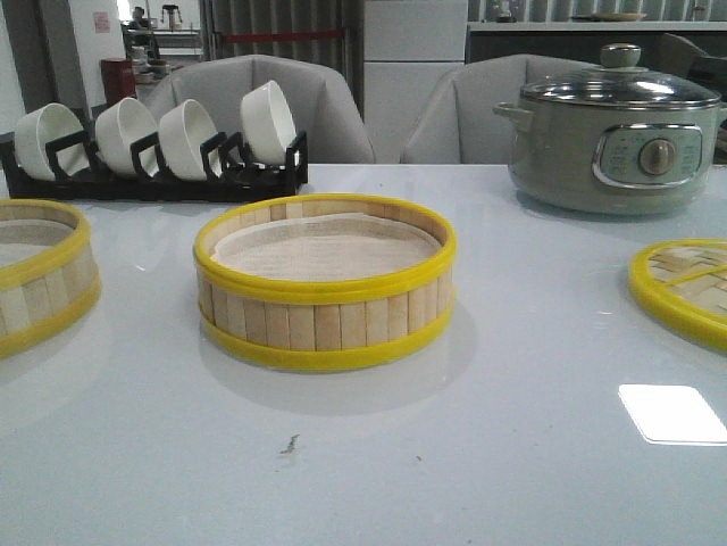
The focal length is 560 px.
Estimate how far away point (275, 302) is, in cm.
38.5
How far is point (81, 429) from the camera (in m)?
0.35
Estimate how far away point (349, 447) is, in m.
0.34
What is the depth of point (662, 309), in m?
0.45
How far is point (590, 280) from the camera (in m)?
0.54
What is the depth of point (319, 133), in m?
1.05
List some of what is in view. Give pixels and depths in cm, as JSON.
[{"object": "grey electric cooking pot", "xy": [618, 137], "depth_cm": 62.9}]
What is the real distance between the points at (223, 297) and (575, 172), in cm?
46.0
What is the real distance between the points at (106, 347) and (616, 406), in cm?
37.7
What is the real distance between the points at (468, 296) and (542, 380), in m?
0.13
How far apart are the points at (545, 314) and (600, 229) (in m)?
0.25
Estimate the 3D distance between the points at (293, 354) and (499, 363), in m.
0.15
